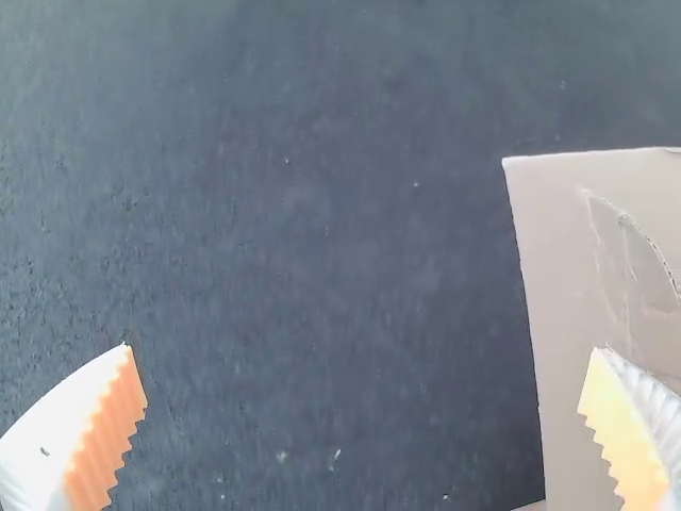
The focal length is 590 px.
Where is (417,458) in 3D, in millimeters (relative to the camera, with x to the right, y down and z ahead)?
(24, 92, 268)

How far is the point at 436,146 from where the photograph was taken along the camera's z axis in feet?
1.109

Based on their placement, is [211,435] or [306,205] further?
[306,205]

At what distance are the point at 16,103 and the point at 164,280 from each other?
193 mm

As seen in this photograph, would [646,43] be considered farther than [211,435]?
Yes

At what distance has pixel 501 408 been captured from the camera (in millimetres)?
280

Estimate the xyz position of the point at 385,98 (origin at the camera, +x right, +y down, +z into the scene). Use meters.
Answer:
(0.011, -0.103, 0.349)

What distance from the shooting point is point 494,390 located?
0.932ft

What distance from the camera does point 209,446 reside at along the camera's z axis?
260 millimetres

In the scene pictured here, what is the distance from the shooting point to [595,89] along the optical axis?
1.224ft

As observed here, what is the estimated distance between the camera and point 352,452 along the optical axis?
0.266 meters

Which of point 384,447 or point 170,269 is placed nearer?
point 384,447

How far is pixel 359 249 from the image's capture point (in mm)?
308

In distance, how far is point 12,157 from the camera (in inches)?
12.28

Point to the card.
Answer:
(596,265)

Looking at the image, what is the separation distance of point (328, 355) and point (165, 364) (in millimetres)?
82

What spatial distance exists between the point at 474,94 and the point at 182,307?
221 mm

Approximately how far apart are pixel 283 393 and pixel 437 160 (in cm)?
15.8
